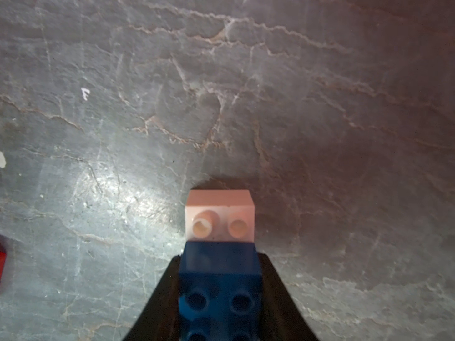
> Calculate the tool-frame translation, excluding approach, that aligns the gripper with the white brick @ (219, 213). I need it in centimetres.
0.2 to the right, 2.2 up
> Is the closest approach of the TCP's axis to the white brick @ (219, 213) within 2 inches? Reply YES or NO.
YES
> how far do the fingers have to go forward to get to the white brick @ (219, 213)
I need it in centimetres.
1.1
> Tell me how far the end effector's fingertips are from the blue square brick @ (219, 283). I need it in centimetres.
1.7
